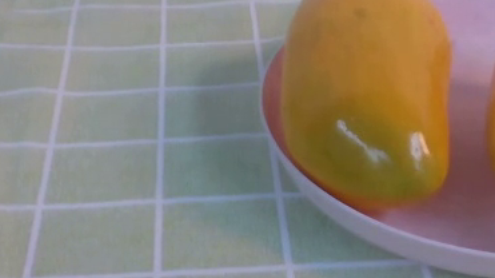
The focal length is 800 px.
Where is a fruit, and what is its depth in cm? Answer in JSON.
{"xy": [368, 52], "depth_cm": 29.0}
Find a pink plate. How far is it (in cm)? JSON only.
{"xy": [468, 231], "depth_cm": 29.4}
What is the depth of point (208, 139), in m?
0.349
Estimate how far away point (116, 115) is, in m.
0.365
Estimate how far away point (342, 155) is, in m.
0.278
